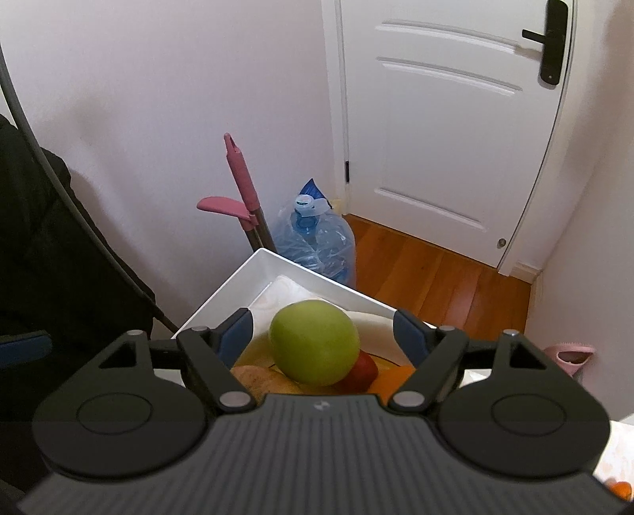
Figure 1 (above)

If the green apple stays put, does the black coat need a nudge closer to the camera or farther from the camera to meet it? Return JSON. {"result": "closer"}
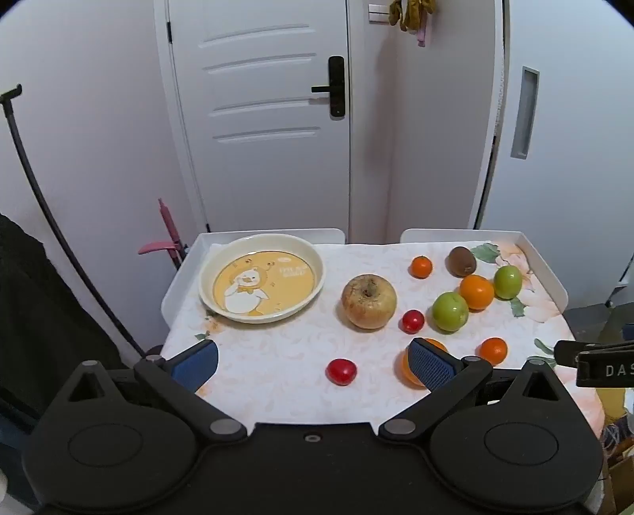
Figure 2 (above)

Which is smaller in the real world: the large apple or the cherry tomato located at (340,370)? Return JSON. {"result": "cherry tomato"}
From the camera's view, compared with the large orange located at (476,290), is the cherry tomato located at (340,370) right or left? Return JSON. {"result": "left"}
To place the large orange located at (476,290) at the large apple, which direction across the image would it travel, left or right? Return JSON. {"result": "left"}
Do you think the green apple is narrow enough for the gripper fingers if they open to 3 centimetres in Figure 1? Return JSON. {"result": false}
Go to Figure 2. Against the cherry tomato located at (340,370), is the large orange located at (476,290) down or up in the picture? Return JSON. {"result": "up"}
